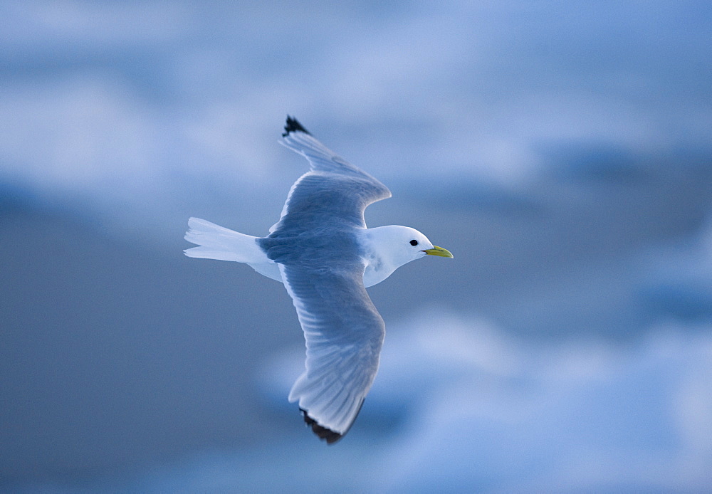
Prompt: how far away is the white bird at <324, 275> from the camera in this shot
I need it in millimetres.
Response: 1303mm.

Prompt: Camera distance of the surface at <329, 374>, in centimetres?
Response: 119.6cm.

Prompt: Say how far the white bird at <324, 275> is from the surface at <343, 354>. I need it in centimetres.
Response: 13.5cm.

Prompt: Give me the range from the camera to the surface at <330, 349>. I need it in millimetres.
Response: 1217mm.

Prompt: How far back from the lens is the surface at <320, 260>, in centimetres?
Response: 134.8cm.

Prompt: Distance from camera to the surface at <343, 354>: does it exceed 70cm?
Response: Yep.

